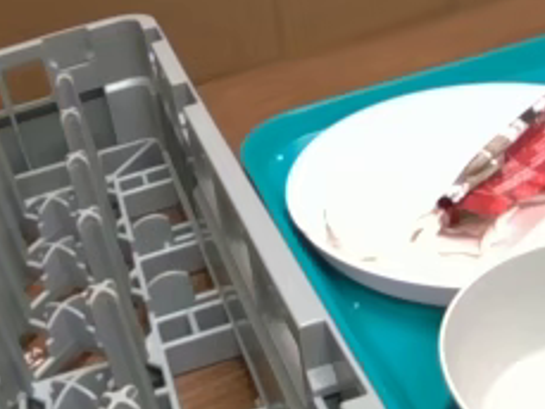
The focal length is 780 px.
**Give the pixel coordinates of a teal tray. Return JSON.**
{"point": [393, 336]}

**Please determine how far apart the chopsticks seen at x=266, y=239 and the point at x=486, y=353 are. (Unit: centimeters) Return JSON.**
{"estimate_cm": null}

